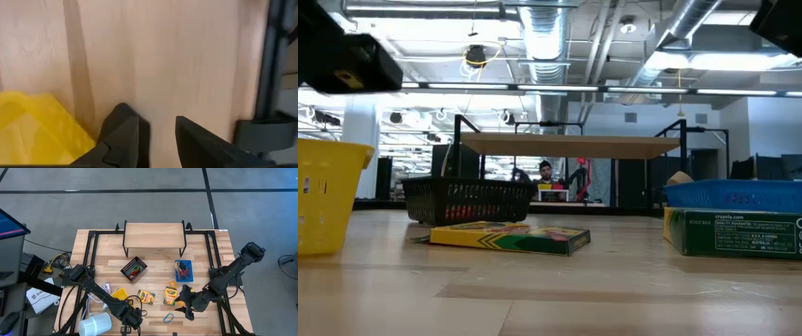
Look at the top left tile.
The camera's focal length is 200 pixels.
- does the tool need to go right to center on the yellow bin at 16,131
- No
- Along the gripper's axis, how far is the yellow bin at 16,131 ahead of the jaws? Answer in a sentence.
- The approach-axis offset between the TCP and the yellow bin at 16,131 is 2.2cm.
